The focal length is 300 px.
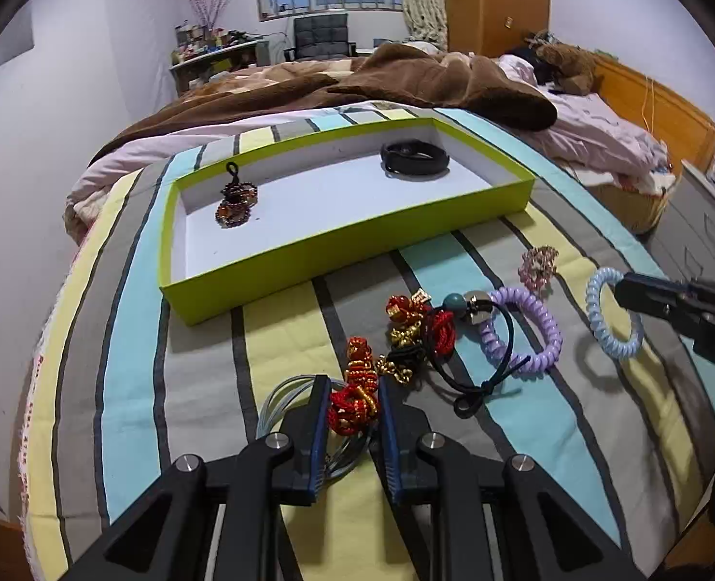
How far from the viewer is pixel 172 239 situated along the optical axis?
179mm

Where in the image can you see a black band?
[414,158]

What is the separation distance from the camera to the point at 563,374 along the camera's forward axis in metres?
0.129

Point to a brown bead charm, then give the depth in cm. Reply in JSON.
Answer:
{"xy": [235, 201], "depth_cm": 21.6}

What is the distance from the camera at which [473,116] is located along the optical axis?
0.386m

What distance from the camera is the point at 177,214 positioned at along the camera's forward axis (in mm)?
207

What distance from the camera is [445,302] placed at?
14.6 centimetres

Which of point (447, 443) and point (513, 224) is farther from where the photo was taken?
point (513, 224)

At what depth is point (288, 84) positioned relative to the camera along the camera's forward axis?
632 mm

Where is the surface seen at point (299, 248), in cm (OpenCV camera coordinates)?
(-3.0, -2.2, 15.2)

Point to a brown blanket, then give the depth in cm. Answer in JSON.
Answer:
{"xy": [429, 80], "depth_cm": 55.9}

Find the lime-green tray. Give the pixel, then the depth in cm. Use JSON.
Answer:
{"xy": [309, 258], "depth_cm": 16.1}

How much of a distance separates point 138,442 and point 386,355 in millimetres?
138

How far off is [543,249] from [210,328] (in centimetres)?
22.6

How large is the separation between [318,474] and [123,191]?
1.379ft

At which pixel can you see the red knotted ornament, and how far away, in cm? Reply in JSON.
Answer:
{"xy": [356, 401], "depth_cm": 10.8}

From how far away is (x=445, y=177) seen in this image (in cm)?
25.2

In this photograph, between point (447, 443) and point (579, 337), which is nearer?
point (447, 443)

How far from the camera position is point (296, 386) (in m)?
0.134

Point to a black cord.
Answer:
(478,390)

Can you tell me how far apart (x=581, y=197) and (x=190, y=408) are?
0.382m

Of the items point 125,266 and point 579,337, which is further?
point 125,266

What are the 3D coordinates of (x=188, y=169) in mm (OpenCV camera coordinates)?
(-204, -150, 297)
